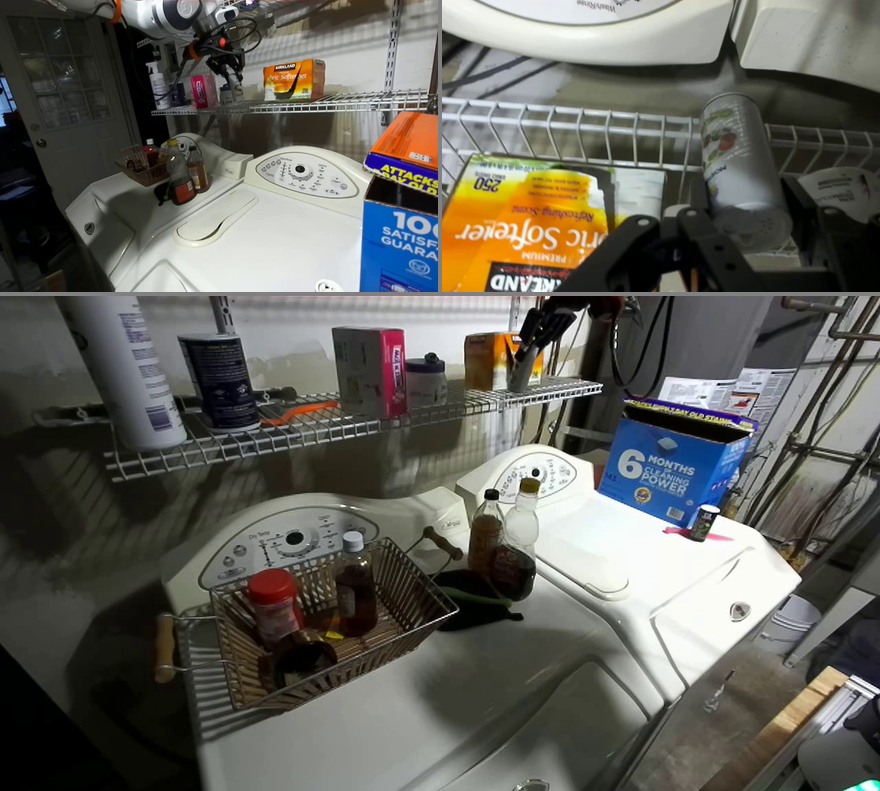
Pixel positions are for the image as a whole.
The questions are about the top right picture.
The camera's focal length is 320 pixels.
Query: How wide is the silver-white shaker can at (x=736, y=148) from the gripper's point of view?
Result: Around 3.7 centimetres.
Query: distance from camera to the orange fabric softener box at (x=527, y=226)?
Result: Around 24.8 centimetres.
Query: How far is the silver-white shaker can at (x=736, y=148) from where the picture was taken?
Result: Around 16.6 centimetres.
